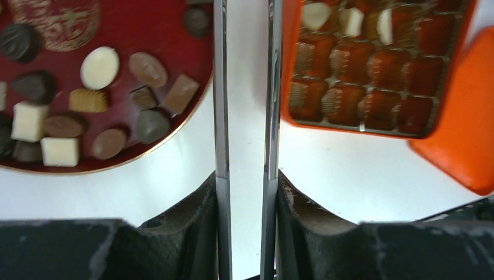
whats the distance gripper tips -> the round dark-red plate located at (175, 35)
[cm]
17
